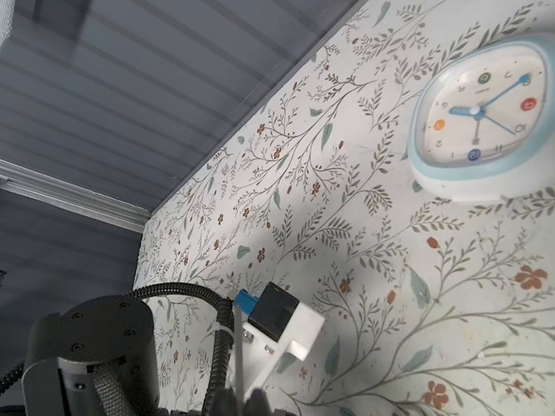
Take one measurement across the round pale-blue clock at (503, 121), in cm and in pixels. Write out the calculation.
Physical span: about 9.4 cm
Edge pixels: (488, 46), (519, 195)
Span in the image = sqrt((519 - 488)^2 + (195 - 46)^2) = 152 px
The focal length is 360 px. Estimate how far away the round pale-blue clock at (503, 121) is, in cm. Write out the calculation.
Depth = focal length * physical span / span in the image = 360 * 9.4 / 152 = 22.3 cm
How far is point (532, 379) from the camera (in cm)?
19.5
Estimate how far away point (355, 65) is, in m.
0.402
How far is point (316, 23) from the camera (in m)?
0.498
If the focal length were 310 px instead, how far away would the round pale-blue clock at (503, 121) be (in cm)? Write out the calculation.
Depth = focal length * physical span / span in the image = 310 * 9.4 / 152 = 19.2 cm
